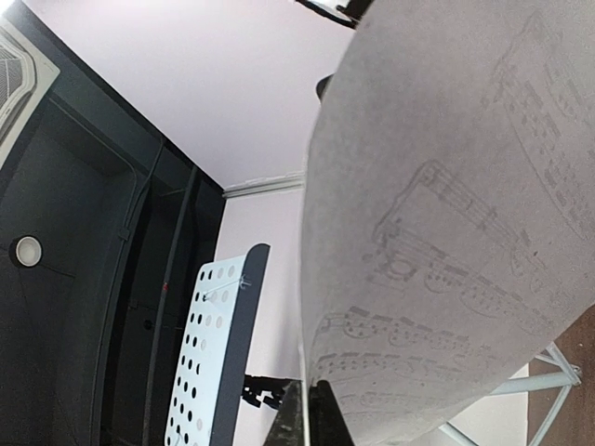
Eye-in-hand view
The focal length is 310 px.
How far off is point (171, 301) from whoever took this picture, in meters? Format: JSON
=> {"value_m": 2.07}
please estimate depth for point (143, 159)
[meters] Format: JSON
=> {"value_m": 2.15}
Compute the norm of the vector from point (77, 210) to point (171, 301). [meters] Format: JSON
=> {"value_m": 0.94}
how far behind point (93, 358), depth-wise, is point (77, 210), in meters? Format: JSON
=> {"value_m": 0.34}
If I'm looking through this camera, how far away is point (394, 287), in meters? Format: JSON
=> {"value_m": 0.09}
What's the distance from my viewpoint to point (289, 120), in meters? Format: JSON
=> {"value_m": 0.81}
